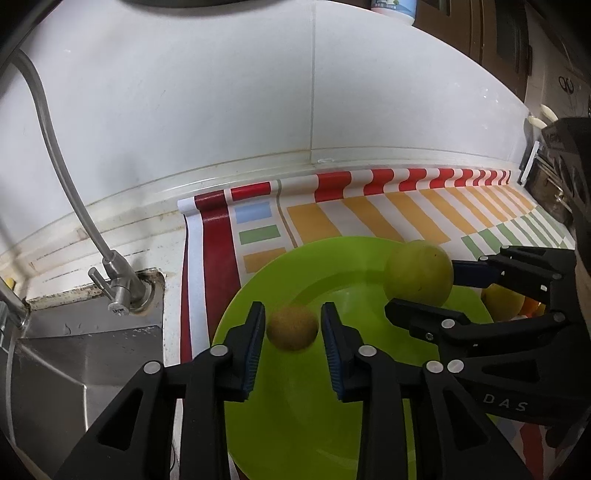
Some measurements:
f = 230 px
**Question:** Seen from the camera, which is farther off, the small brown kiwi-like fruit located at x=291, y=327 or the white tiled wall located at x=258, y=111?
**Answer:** The white tiled wall.

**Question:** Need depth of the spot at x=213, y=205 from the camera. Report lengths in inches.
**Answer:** 9.1 in.

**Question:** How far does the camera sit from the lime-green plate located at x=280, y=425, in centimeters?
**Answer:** 10.4 cm.

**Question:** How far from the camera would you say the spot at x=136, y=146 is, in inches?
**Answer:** 6.9 in.

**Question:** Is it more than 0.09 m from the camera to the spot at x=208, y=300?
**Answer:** Yes.

